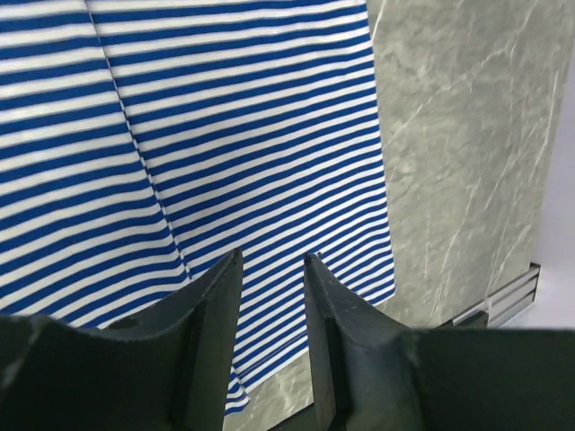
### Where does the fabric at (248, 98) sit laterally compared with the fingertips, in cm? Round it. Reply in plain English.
2 centimeters left, roughly.

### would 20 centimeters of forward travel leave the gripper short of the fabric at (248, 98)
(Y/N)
N.

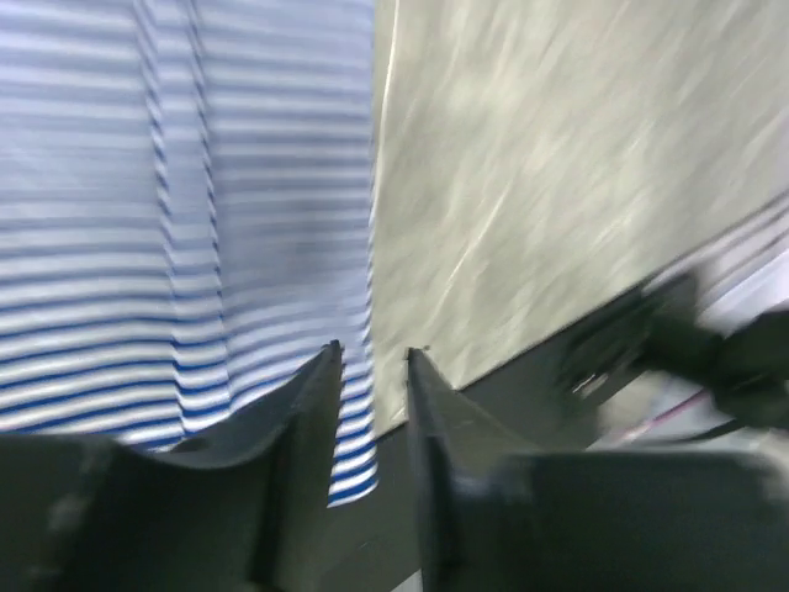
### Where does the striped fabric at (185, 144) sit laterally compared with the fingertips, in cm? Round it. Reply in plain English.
8 centimeters left, roughly.

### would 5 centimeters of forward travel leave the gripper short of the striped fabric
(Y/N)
Y.

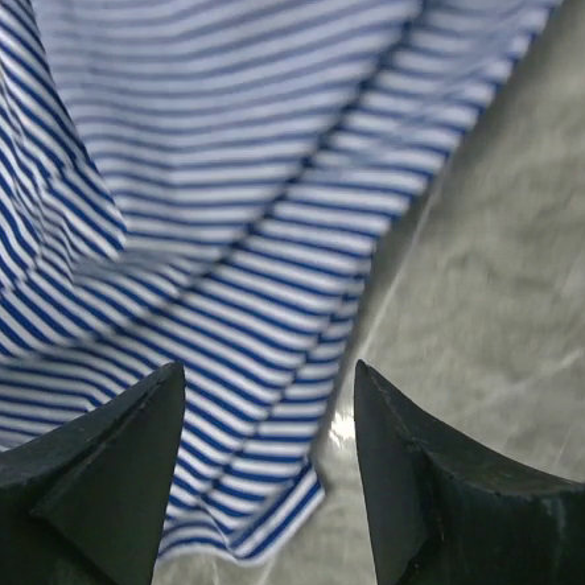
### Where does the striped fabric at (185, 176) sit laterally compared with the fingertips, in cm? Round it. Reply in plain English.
5 centimeters left, roughly.

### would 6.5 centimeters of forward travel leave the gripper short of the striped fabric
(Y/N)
Y.

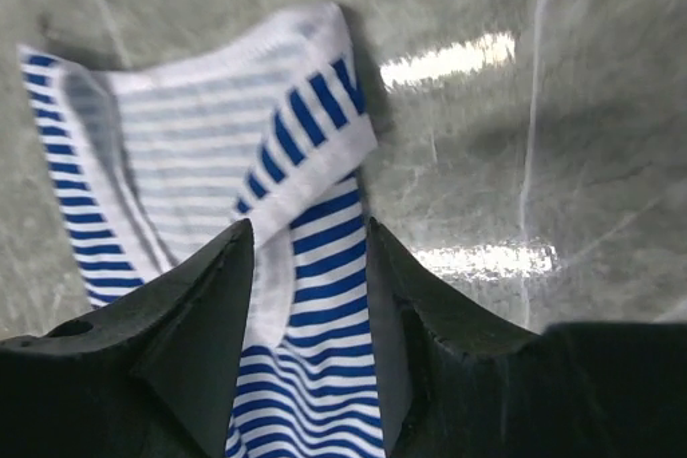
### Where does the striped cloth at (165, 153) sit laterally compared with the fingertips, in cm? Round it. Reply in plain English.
7 centimeters left, roughly.

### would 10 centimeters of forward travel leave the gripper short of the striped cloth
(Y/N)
N.

